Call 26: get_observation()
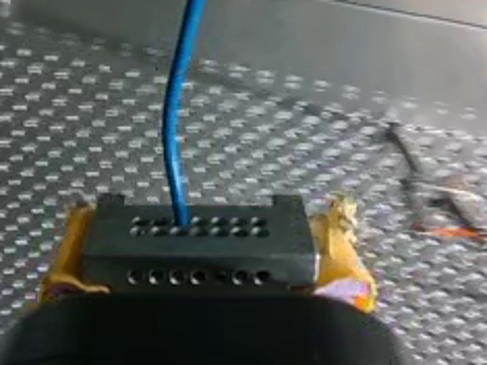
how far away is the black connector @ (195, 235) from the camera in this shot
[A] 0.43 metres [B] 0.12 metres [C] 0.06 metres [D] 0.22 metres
[B]
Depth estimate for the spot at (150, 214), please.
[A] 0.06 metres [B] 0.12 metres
[B]
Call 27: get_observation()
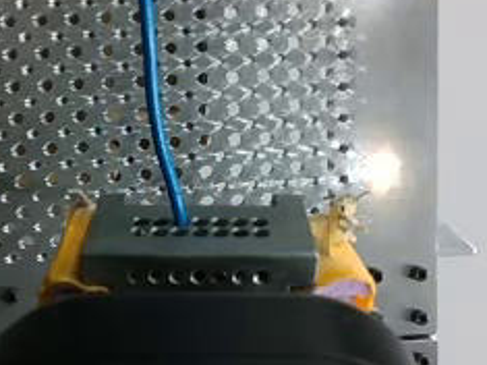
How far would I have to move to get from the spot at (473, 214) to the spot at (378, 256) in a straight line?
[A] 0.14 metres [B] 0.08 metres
[B]
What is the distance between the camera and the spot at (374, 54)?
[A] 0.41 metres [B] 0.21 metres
[A]
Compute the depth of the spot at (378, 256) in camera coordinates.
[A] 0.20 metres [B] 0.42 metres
[B]
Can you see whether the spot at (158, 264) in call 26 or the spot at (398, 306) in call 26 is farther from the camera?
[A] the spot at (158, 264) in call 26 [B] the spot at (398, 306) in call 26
[B]
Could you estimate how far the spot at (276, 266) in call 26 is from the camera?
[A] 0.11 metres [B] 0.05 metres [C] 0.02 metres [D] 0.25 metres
[A]
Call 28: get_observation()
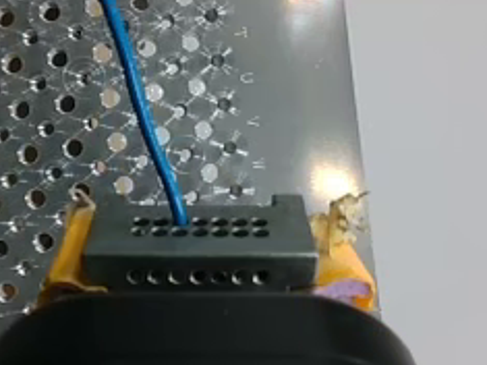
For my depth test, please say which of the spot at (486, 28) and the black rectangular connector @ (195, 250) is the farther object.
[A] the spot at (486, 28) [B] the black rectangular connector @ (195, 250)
[A]
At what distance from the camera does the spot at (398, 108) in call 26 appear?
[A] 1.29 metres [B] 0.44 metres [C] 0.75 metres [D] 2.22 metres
[B]
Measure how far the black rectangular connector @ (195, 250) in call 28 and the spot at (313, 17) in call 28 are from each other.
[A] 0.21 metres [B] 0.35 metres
[A]
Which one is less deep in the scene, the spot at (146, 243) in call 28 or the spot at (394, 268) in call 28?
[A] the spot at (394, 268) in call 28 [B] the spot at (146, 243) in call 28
[B]
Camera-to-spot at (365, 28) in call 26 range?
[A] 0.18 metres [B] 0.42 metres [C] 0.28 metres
[B]
